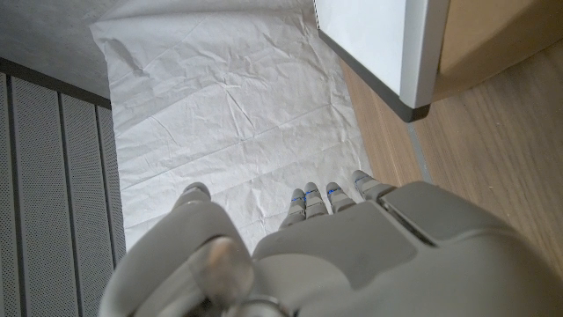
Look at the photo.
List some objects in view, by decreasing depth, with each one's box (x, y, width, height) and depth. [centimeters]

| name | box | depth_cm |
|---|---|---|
| gray perforated panel | [97, 107, 29, 155] | 136.4 |
| gray perforated panel | [62, 95, 51, 221] | 111.6 |
| white crumpled sheet | [91, 0, 279, 251] | 62.1 |

